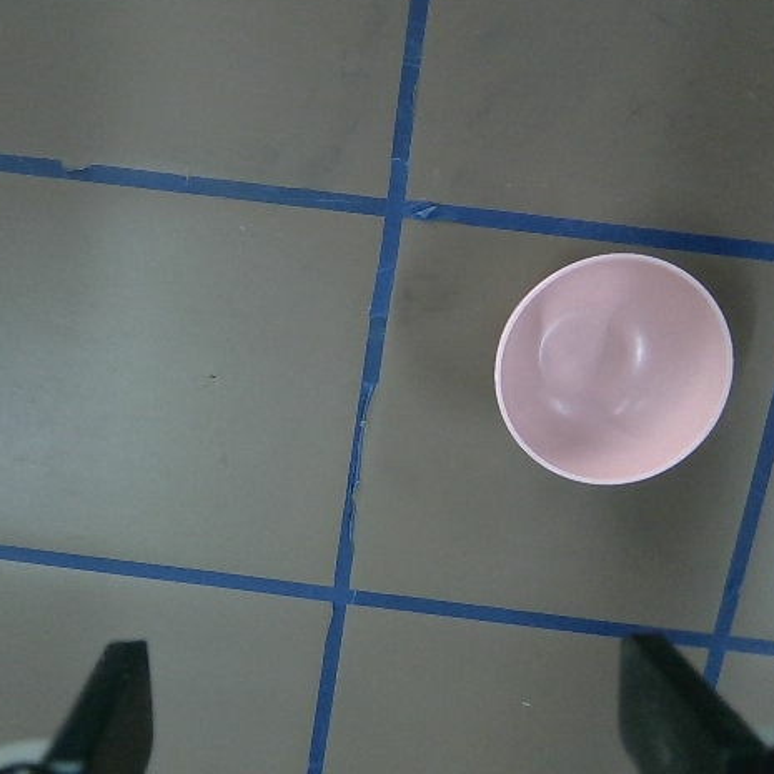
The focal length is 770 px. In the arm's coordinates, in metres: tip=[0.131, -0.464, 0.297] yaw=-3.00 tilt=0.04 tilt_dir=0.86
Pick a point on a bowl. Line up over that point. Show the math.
Bowl: at (613, 373)
Spot straight below the gripper: (363, 407)
Gap right in the image ~ 0.143 m
Gap up in the image ~ 0.018 m
Image right, in the arm's axes = (cos(yaw), sin(yaw)) = (cos(-3.00), sin(-3.00)) = (-0.990, -0.141)
Image up, in the arm's axes = (-sin(yaw), cos(yaw)) = (0.141, -0.990)
Move = gap right * image right + gap up * image up = 0.143 * (-0.990, -0.141) + 0.018 * (0.141, -0.990) = (-0.139, -0.038) m
Target = tip + move = (0.131, -0.464) + (-0.139, -0.038) = (-0.008, -0.502) m
Length of the move = sqrt((-0.139)**2 + (-0.038)**2) = 0.144 m
Lined up before moving (within 0.02 m)? 0.144 >= 0.02, so no
